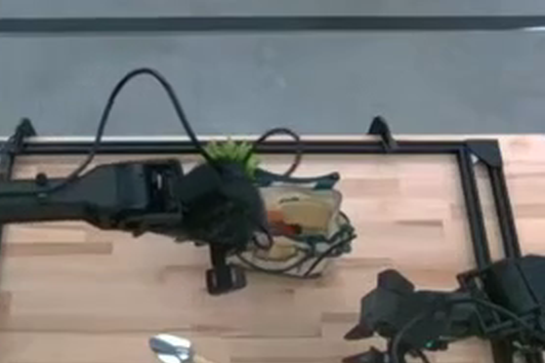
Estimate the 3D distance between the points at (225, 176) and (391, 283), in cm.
30.7
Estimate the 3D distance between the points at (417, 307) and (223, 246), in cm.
25.9
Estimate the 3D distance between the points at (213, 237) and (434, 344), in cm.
31.1
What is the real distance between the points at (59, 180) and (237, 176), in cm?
20.2
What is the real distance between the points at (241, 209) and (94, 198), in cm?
19.1
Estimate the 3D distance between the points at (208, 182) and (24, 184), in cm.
20.2
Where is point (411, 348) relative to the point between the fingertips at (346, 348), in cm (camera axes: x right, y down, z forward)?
6.5, -1.6, -9.0
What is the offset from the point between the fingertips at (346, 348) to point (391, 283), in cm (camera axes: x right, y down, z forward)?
5.5, -9.6, -3.5
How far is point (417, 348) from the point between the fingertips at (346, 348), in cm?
11.9
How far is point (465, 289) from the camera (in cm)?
73.1
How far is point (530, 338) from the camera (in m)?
0.909
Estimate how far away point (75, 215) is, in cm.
70.3
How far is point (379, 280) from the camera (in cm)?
87.6
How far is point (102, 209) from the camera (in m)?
0.680
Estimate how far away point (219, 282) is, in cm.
81.1
